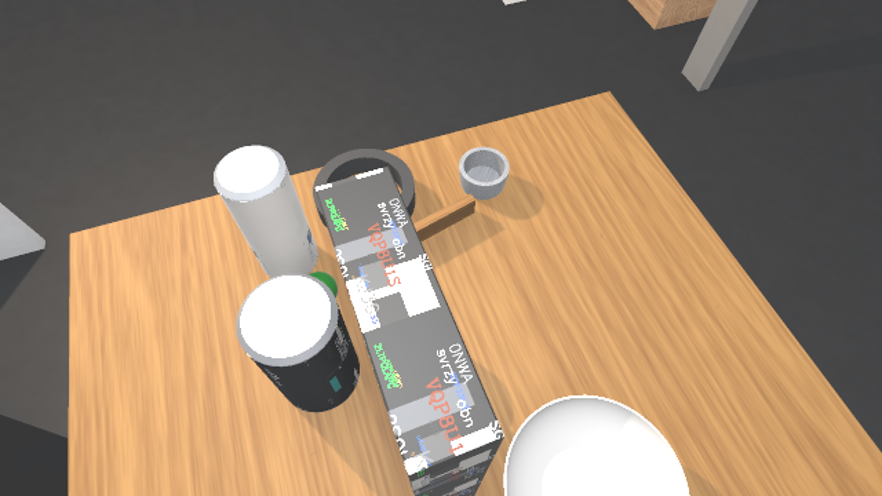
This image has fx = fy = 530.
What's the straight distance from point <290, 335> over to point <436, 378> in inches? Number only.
6.7

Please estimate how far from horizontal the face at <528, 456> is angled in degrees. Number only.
39

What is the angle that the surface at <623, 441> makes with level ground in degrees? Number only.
38

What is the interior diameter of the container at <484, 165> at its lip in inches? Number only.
1.6

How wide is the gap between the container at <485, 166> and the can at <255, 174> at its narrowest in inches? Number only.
6.2

